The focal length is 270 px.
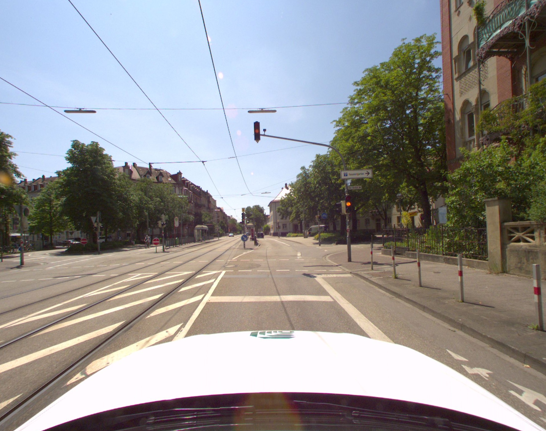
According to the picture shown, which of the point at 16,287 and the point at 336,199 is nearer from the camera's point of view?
the point at 16,287

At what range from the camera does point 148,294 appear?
6.59 metres

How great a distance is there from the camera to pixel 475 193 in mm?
8765

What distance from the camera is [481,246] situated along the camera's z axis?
8.28m

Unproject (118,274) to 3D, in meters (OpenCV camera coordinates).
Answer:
(-6.25, 2.37, 10.68)

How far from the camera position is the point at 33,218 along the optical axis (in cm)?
4530

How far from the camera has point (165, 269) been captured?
39.2 ft

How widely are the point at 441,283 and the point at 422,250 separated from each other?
461 centimetres

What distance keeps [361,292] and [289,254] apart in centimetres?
1171

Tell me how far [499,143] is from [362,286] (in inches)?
214

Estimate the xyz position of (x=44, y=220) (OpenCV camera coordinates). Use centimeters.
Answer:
(-3864, 92, 4488)

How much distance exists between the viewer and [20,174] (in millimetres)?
33029

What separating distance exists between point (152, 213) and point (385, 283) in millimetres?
48331

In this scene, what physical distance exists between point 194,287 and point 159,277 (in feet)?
9.34

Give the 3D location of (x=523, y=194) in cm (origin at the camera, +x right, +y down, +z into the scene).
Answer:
(663, -53, 733)

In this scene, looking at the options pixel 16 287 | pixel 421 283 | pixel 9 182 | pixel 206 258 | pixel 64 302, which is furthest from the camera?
pixel 9 182

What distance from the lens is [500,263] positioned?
24.5 ft

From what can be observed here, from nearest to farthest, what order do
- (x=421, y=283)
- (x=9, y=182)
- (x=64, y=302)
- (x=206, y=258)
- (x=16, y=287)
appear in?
(x=64, y=302), (x=421, y=283), (x=16, y=287), (x=206, y=258), (x=9, y=182)

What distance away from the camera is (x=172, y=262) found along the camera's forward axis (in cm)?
1542

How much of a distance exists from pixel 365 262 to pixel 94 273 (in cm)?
1192

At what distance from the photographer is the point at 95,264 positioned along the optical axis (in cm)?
1632

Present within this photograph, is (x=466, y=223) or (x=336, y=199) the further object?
(x=336, y=199)

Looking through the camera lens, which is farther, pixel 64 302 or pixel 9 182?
pixel 9 182
